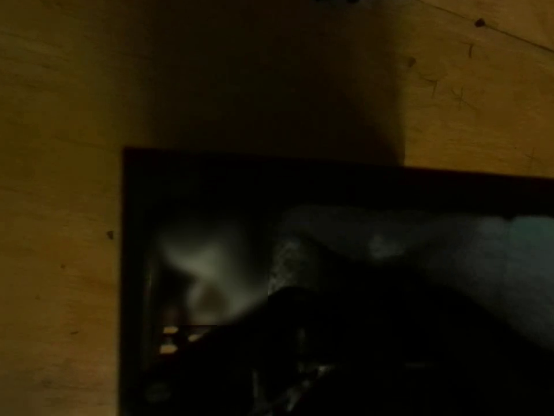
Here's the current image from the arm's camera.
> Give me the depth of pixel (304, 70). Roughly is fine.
23 cm
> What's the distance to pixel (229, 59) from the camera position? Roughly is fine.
22 cm
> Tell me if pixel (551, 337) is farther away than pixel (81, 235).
no
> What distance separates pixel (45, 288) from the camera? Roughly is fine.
22 cm
